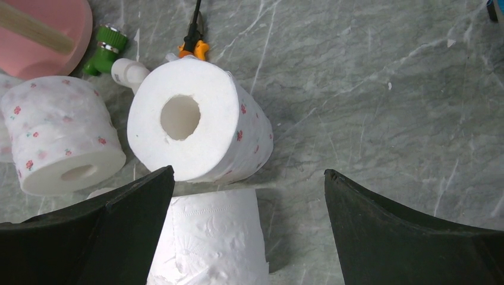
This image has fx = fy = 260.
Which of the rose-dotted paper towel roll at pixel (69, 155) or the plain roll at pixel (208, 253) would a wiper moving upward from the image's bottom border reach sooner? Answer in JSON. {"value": "the plain roll"}
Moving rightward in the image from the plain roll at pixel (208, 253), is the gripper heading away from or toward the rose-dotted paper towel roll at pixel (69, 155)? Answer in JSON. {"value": "away from"}
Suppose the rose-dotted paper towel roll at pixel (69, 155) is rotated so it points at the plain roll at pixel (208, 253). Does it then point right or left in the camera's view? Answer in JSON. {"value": "right"}
